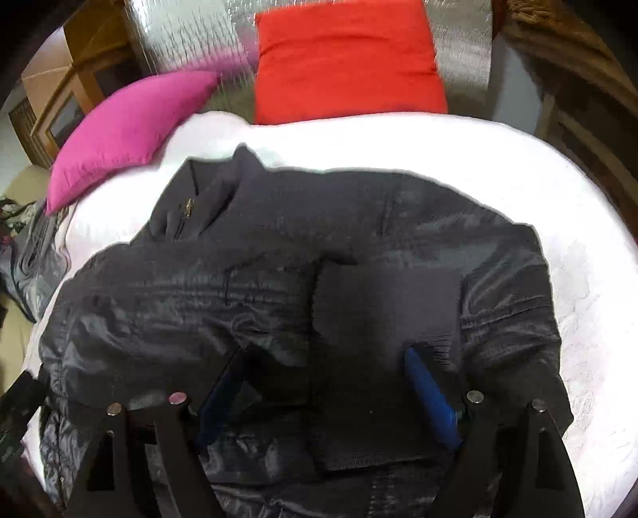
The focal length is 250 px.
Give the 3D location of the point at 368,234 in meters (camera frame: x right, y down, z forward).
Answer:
(0.027, -0.028, 0.147)

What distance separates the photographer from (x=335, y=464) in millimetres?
82

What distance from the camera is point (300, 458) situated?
86mm

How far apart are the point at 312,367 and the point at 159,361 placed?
0.09 metres

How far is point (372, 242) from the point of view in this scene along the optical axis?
14.2cm

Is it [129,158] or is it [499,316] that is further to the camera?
[129,158]

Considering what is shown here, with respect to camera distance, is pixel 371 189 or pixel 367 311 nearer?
pixel 367 311

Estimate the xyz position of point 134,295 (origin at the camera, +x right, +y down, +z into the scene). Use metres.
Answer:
(-0.136, 0.011, 0.136)

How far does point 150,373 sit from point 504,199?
31.3 centimetres

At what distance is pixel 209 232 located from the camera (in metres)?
0.17

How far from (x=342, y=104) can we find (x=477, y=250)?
377 millimetres

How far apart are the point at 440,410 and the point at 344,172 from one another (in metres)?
0.18

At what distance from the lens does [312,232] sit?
0.509 feet

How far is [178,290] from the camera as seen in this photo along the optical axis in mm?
131

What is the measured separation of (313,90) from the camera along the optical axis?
34.9 cm

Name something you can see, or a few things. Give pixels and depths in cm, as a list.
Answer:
- folded sleeve (383, 303): 12.1 cm
- jacket (199, 287): 12.9 cm

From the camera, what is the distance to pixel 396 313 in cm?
11.8

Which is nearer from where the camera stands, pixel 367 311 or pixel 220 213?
pixel 367 311
